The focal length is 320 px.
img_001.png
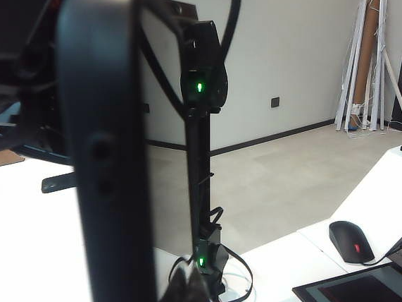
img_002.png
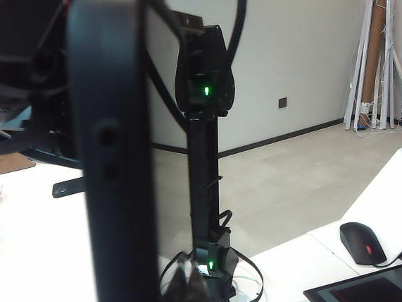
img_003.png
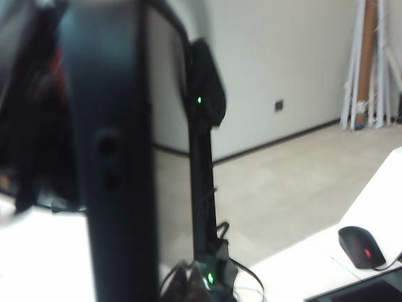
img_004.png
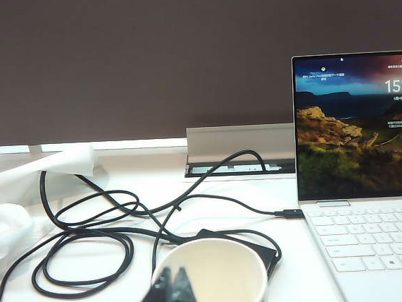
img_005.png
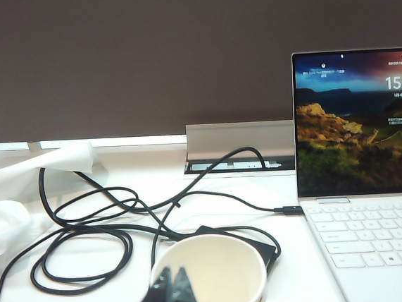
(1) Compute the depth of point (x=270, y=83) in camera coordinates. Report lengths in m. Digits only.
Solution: 0.59
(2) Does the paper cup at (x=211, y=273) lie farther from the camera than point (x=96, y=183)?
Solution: no
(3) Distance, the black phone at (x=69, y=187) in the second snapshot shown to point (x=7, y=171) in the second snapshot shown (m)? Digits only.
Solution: 0.32
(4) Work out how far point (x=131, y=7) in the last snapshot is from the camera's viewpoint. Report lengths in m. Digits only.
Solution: 0.55
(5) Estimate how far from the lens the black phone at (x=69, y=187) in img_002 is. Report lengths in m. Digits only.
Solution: 1.01
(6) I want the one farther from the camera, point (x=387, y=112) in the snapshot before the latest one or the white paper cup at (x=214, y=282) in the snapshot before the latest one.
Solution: point (x=387, y=112) in the snapshot before the latest one
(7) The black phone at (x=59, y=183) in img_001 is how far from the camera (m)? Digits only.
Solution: 0.98
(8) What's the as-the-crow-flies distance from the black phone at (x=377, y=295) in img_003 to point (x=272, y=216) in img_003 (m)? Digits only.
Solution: 1.69
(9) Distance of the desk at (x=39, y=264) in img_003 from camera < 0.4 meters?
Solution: no
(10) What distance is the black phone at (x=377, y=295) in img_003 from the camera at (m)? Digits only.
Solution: 0.51
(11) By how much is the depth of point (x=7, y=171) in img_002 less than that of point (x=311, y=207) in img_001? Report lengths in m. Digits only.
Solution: 1.05
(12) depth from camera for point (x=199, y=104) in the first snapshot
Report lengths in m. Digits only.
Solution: 0.43
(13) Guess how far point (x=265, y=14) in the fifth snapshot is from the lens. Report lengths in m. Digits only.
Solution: 0.54
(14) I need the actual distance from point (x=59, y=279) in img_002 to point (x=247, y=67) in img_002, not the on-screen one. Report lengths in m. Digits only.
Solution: 2.54
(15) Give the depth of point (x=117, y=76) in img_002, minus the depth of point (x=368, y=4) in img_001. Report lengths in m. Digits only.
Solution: -3.19
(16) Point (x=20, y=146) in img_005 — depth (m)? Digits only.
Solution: 0.69
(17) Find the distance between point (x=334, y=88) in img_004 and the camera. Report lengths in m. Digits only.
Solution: 0.43
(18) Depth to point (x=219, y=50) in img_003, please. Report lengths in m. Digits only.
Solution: 2.73
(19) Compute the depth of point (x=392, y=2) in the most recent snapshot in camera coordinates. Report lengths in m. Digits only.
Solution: 0.53
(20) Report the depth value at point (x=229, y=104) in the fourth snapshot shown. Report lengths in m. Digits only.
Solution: 0.61
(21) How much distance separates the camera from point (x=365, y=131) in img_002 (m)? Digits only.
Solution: 3.35
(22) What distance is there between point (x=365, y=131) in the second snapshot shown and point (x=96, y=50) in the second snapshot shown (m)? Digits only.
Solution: 3.72
